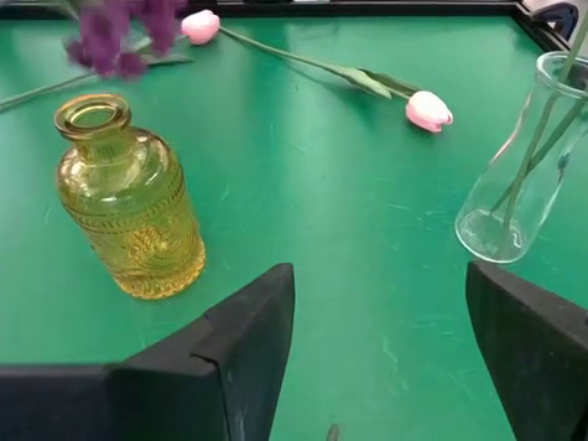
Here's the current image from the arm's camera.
Q: Estimate the physical length of the vase at pixel column 121, row 187 from the picture. A rough figure will do. Reply in plain English.
A: Estimated 5 in.
Q: How far is the vase at pixel column 121, row 187 from me, looking through this camera? A rough figure will do. Reply in plain English.
A: 8 in from the camera.
Q: In this image, is the vase at pixel column 121, row 187 narrower than 2 in? (Y/N)
A: N.
